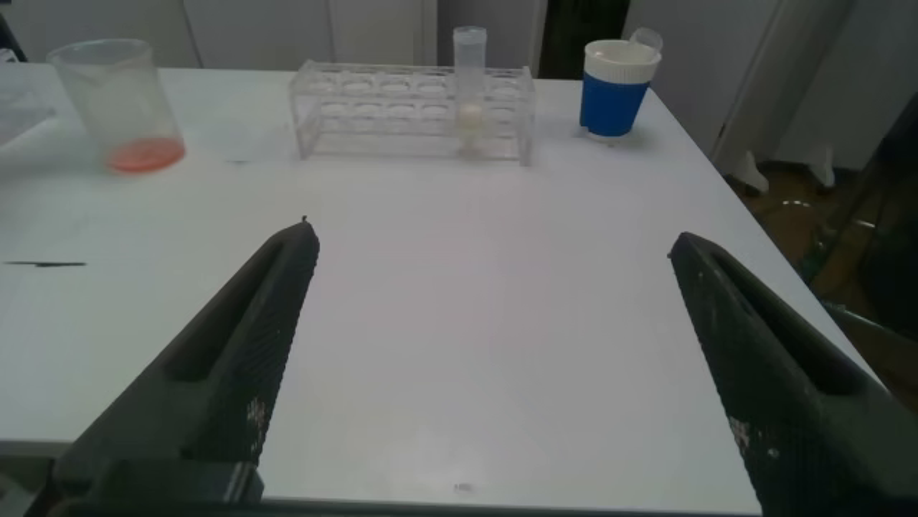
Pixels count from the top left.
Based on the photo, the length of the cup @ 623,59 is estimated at 10.3 cm.
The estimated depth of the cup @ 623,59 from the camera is 50.3 cm.
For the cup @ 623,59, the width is 6.6 cm.
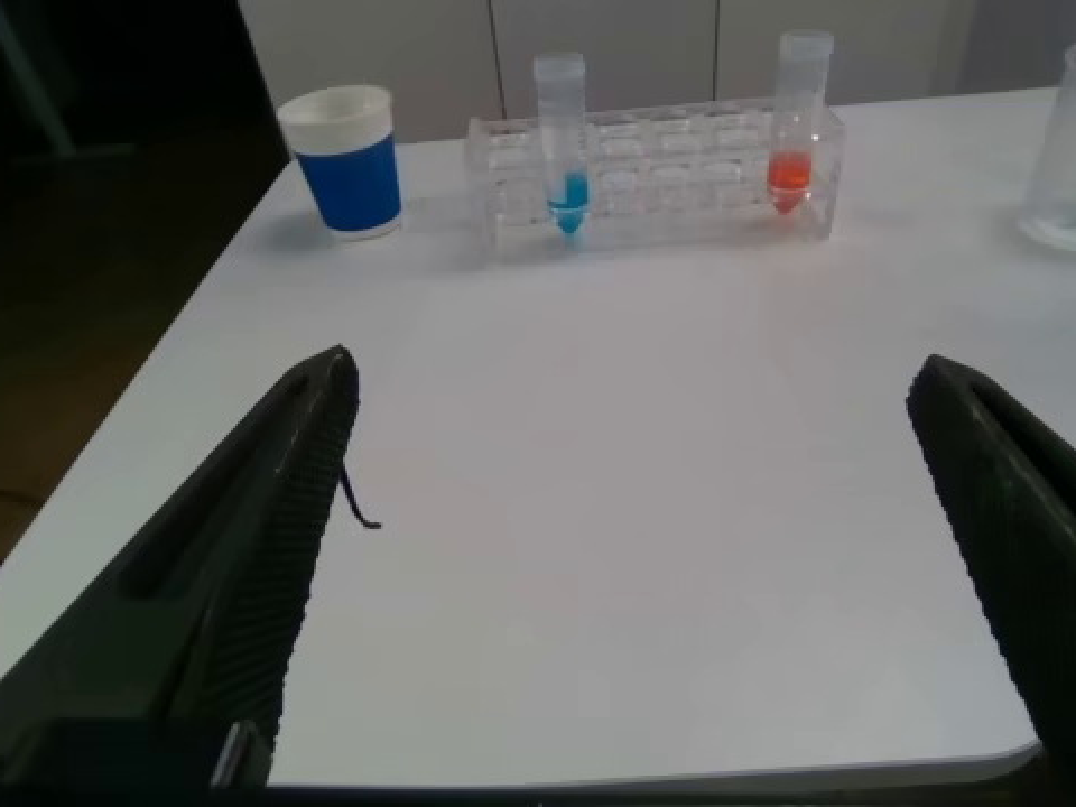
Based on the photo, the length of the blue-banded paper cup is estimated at 10.9 cm.
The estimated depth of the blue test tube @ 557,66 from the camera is 43.8 cm.
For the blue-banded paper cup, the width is 6.1 cm.
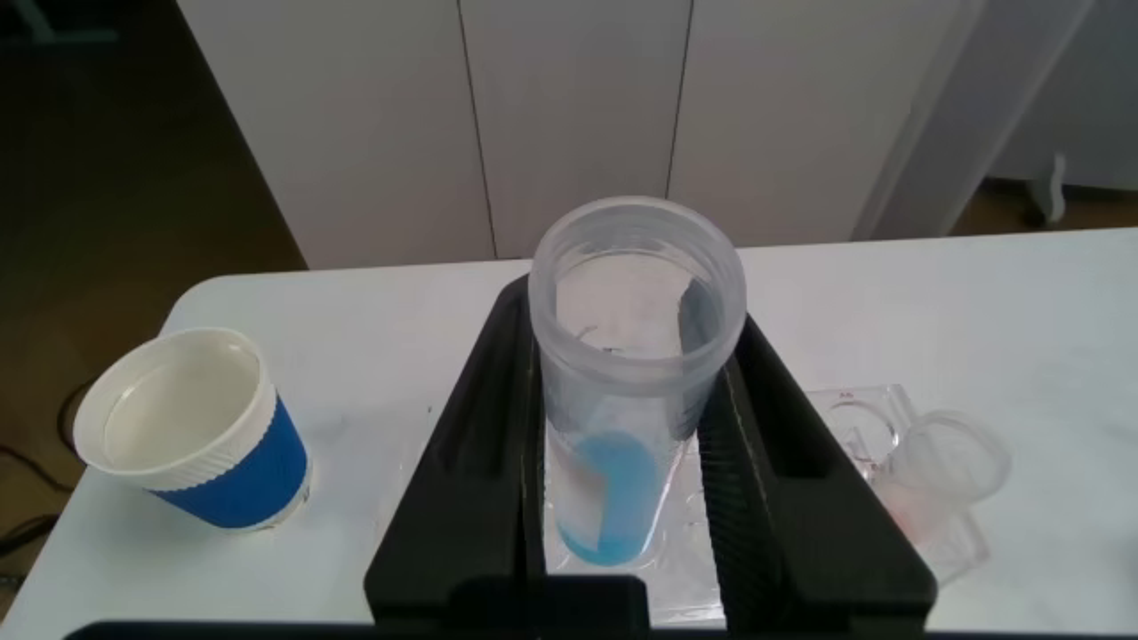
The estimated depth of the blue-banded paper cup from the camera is 25.2 cm.
